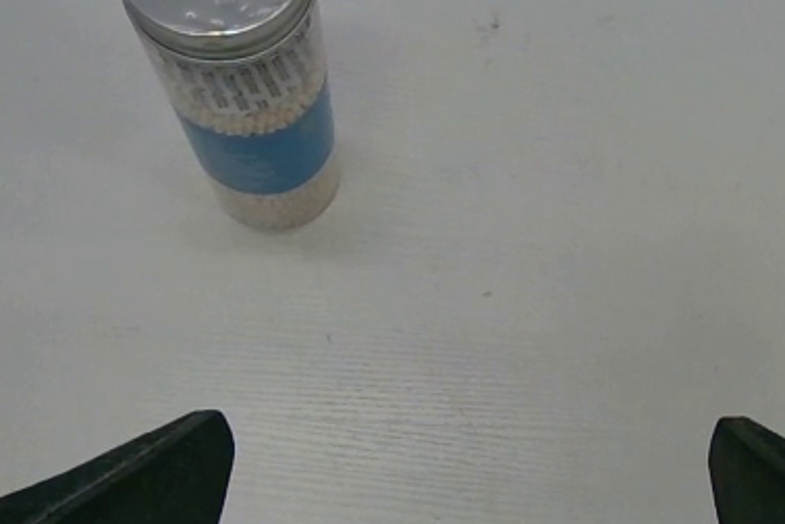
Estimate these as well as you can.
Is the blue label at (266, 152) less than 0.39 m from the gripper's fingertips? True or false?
true

